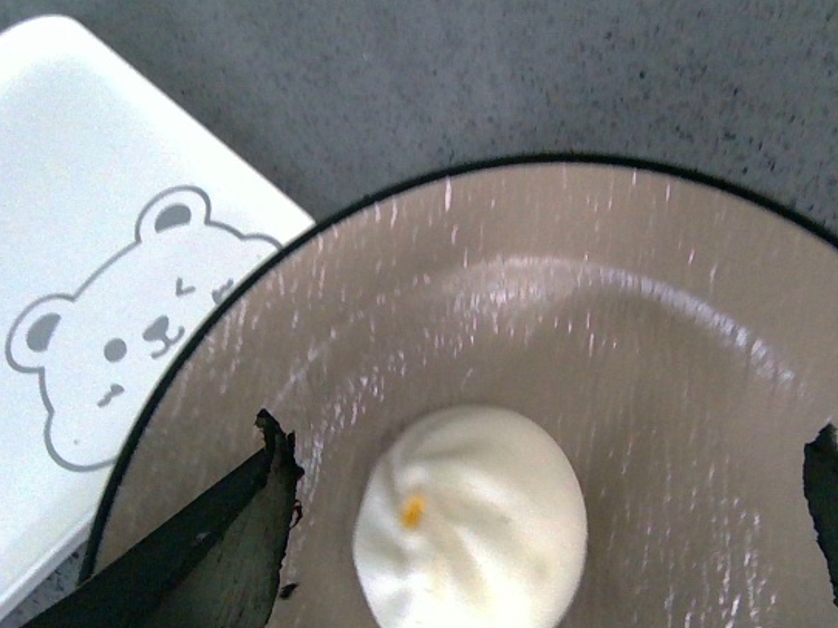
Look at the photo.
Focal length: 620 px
How much farther forward along the approach axis is the plate at (x=681, y=331) than the fingertips? Use a full sentence.
Answer: Counting only the direction the gripper points, the plate at (x=681, y=331) is ahead of the jaw tips by 6.5 cm.
How far should you strafe to line up with the plate at (x=681, y=331)? Use a full sentence.
Answer: The TCP must translate sideways to align with the plate at (x=681, y=331), by 4.3 cm to the right.
